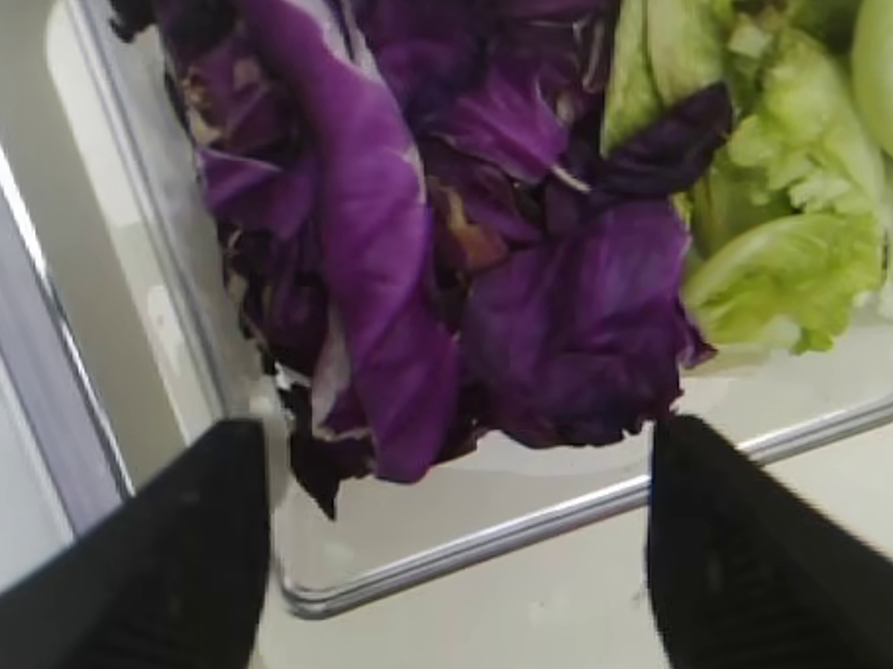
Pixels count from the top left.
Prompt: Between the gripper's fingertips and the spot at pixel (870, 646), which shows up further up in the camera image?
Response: the gripper's fingertips

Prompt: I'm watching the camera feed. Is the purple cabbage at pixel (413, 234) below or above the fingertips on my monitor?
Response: above

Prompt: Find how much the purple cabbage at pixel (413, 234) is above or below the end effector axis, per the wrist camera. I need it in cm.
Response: up by 1.1 centimetres

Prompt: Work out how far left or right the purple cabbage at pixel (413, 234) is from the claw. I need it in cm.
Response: left by 0.8 centimetres

